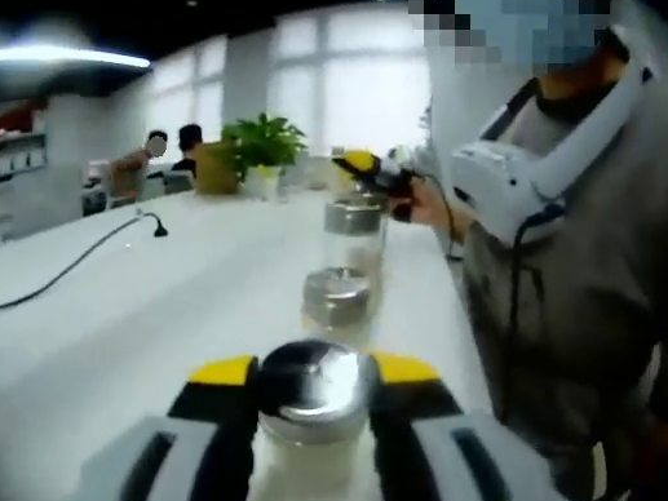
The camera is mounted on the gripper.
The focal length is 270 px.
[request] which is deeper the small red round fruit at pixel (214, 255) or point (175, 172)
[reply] Not in frame.
